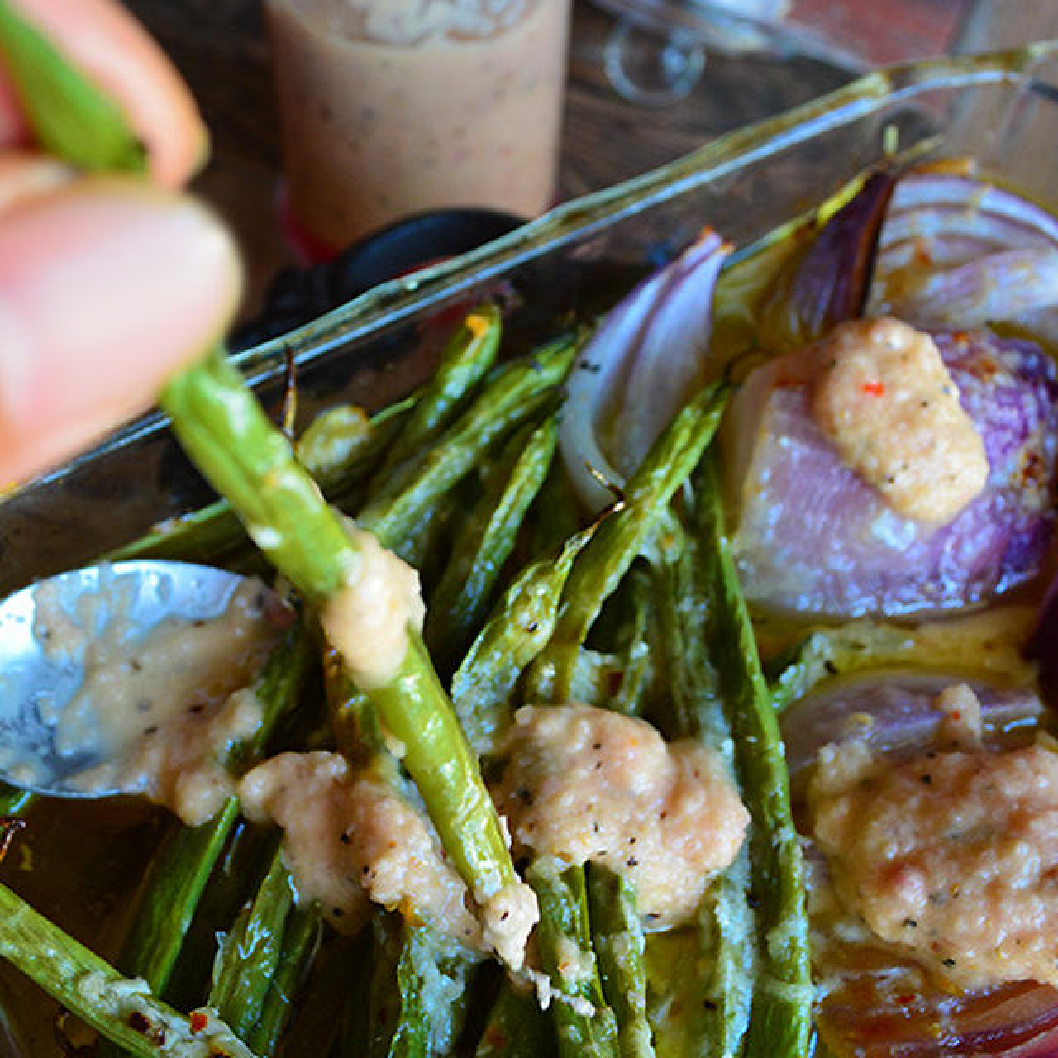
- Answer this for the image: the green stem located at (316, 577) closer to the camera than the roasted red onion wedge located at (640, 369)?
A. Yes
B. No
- A
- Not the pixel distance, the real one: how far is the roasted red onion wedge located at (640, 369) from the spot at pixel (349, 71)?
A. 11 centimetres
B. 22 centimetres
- A
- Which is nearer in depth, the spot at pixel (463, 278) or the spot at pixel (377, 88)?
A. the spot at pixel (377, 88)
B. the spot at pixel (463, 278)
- B
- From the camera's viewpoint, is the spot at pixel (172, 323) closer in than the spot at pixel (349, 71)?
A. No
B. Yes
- B
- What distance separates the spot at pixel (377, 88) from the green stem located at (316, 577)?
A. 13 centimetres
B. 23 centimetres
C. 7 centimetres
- B
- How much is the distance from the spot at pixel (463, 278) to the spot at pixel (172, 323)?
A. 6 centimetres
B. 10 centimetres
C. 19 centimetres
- C
